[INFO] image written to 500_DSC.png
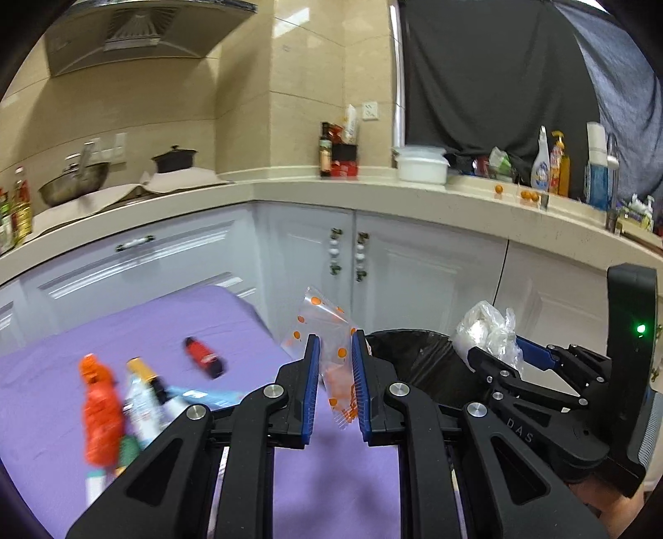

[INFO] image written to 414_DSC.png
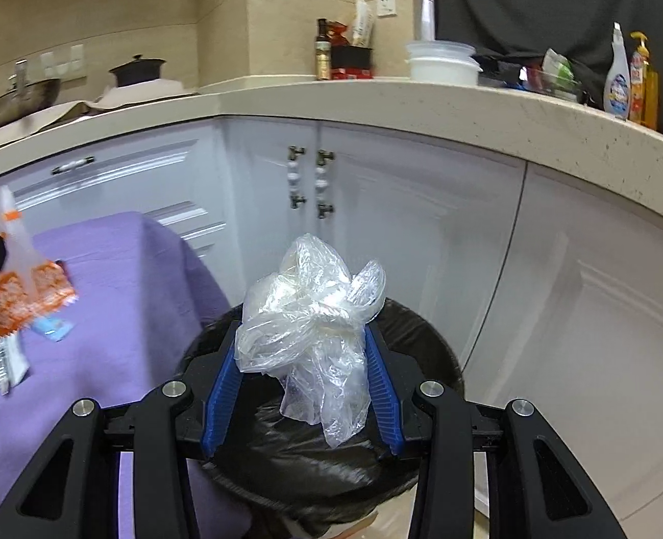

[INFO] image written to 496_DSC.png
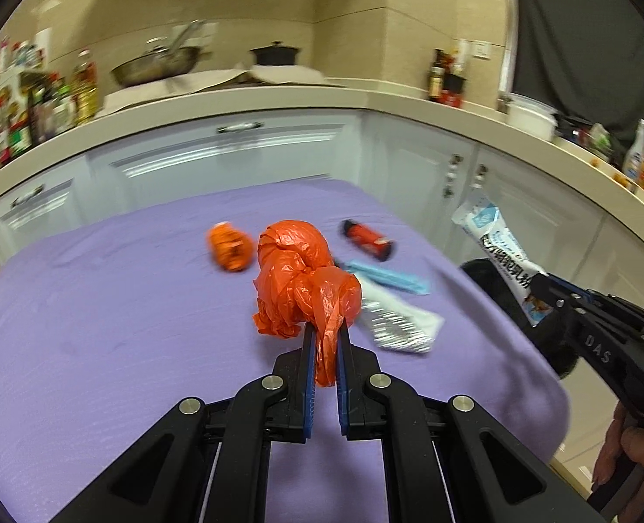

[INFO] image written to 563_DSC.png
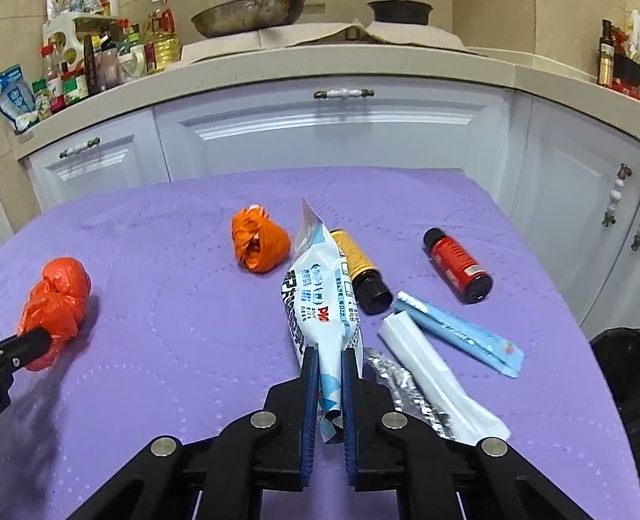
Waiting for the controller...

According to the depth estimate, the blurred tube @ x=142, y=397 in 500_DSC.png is 17.6 centimeters from the camera.
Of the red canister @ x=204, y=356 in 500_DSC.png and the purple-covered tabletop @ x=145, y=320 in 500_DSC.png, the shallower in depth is the red canister.
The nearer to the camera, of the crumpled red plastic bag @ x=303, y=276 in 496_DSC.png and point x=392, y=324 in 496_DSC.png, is the crumpled red plastic bag @ x=303, y=276 in 496_DSC.png.
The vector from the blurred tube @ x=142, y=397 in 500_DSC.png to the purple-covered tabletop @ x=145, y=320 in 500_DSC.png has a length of 20.4 centimeters.
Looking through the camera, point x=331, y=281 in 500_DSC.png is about 69.3 centimeters away.
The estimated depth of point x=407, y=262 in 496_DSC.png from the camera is 29.6 centimeters.
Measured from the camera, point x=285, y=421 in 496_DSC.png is 6.3 centimeters away.
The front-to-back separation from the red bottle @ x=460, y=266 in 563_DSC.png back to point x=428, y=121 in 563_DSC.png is 43.1 centimeters.
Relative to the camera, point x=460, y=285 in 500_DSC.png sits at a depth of 46.7 centimeters.
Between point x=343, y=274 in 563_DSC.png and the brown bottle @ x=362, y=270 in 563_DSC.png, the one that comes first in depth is point x=343, y=274 in 563_DSC.png.
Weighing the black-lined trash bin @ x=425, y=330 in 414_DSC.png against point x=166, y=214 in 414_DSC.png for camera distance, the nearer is the black-lined trash bin @ x=425, y=330 in 414_DSC.png.
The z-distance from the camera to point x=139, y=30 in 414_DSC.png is 80.9 centimeters.
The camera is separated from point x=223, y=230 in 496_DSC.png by 26.7 centimeters.
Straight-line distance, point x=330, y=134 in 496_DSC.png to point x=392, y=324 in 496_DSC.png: 70.8 centimeters.
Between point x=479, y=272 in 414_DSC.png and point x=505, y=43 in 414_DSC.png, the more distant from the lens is point x=505, y=43 in 414_DSC.png.
